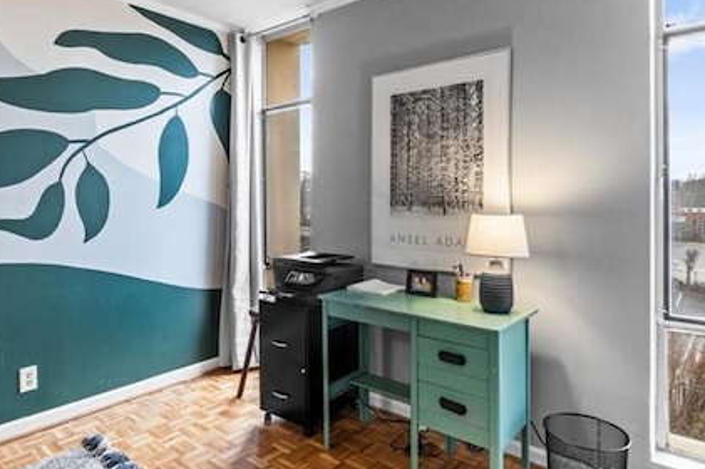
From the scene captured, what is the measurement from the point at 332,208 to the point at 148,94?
1.44 metres

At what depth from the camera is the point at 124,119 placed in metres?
2.95

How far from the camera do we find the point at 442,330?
2.20 metres

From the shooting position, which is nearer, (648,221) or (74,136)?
(648,221)

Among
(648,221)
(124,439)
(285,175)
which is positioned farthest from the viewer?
(285,175)

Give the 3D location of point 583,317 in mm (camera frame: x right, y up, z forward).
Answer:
(1043, -369, 2359)

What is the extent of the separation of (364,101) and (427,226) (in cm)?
90

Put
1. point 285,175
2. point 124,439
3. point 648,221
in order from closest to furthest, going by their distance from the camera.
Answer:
point 648,221, point 124,439, point 285,175

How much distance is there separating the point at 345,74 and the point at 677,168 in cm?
185

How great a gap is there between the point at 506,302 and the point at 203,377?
2280mm

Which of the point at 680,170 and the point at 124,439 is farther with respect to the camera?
the point at 124,439

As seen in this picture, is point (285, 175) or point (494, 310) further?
point (285, 175)

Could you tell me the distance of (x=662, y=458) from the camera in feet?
7.29

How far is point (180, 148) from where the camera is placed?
3.29 metres

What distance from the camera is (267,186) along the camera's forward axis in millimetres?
3833

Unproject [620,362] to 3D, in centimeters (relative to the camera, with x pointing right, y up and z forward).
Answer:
(115, -55, 227)

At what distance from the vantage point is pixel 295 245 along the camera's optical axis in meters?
3.72

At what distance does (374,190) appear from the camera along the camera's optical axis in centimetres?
298

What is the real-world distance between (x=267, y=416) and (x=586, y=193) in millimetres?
2075

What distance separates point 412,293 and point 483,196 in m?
0.63

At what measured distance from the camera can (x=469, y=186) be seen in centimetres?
263

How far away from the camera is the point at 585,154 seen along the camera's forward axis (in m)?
2.31

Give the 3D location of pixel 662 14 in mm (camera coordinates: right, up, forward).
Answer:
(1304, 940, 2122)
